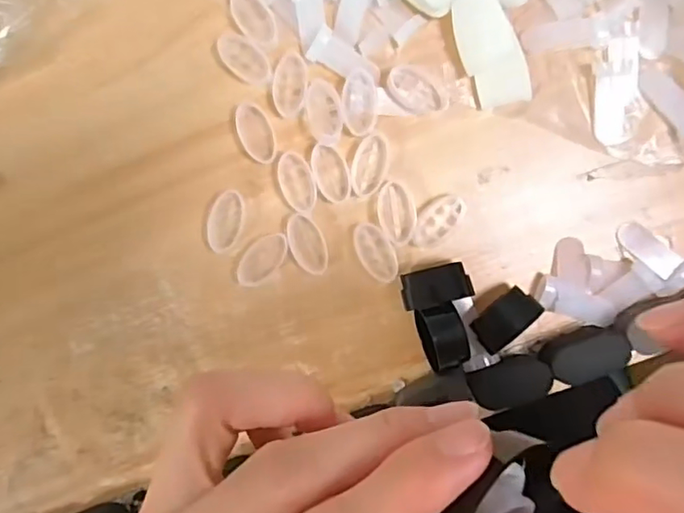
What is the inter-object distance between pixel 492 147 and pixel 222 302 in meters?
0.161

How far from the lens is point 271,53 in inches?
10.90

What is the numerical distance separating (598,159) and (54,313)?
0.966 feet

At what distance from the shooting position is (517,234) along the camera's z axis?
29.3 cm

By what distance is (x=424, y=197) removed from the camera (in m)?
0.289

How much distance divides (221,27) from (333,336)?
172mm

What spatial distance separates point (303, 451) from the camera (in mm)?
136

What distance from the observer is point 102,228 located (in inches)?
11.31

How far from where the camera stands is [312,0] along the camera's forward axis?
272 mm

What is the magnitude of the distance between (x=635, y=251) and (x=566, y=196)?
4.3 centimetres

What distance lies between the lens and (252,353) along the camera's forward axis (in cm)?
29.2

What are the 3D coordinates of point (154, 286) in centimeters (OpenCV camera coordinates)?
(-10.0, 1.6, 29.0)

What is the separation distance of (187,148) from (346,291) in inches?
4.47

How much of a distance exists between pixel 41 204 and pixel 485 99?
0.784ft

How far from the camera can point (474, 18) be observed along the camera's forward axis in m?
0.270

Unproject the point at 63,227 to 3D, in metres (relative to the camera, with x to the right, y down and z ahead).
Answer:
(-0.150, -0.016, 0.286)

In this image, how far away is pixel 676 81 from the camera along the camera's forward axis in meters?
0.283

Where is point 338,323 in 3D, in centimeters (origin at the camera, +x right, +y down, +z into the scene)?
(-0.2, 3.5, 29.6)
